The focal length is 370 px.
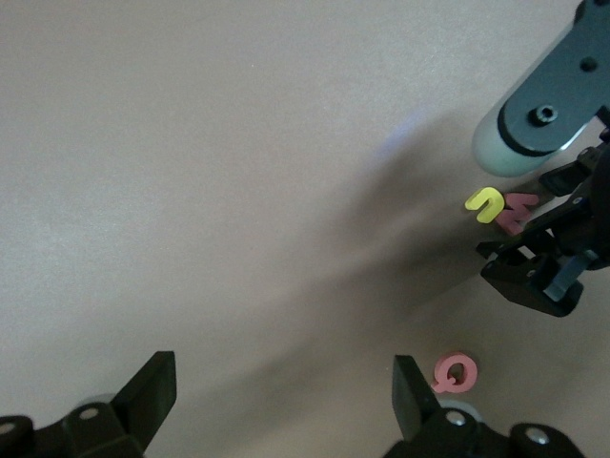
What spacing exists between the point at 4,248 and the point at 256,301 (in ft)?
0.63

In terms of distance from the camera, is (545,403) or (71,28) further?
(545,403)

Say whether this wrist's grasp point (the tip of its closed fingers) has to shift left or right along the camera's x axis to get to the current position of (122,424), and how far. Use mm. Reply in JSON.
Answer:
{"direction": "left", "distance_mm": 46}

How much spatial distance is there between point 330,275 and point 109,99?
0.688 feet

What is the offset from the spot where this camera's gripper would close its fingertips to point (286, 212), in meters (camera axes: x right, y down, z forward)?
(-0.006, -0.078, 0.118)

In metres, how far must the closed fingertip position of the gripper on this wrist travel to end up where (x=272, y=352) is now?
0.13

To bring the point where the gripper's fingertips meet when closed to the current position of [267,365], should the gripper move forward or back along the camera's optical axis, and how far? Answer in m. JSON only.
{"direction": "forward", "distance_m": 0.128}

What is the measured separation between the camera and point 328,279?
11.38 inches

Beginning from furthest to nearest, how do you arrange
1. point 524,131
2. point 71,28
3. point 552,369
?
point 552,369 → point 71,28 → point 524,131

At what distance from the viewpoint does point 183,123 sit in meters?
0.27

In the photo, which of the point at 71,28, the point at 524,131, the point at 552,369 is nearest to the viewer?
the point at 524,131

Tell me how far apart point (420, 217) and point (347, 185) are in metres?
0.06

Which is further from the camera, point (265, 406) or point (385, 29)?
point (265, 406)

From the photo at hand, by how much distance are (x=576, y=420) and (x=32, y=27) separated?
0.52 m

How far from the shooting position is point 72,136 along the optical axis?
0.884ft

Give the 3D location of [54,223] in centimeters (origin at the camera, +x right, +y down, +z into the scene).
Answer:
(-18.9, -0.7, 27.4)

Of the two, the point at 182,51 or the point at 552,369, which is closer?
the point at 182,51

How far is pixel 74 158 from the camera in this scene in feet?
0.89

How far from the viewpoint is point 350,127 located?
28.0 centimetres

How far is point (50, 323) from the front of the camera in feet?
0.92

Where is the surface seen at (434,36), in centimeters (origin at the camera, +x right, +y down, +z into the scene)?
(9.5, -14.8, 27.7)

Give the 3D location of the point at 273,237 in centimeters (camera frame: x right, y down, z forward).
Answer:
(-2.7, 0.3, 28.4)

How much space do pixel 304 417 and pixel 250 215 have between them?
0.553ft

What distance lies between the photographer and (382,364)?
29.7 cm

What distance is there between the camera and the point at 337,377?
296 mm

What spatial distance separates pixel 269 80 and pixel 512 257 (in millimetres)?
209

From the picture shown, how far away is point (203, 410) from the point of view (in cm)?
29.2
